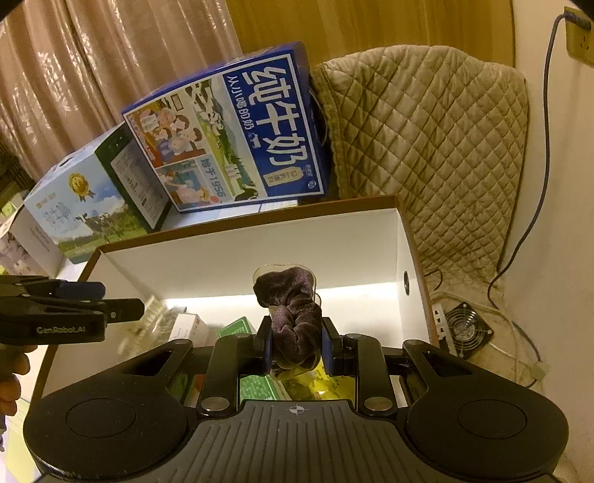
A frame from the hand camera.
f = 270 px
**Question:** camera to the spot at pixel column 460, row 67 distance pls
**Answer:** Around 31 cm.

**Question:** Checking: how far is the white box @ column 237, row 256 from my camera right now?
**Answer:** Around 27 cm.

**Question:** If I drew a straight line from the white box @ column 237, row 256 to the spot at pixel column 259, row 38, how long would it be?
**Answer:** Around 34 cm.

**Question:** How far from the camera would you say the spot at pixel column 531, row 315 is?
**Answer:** Around 45 cm.

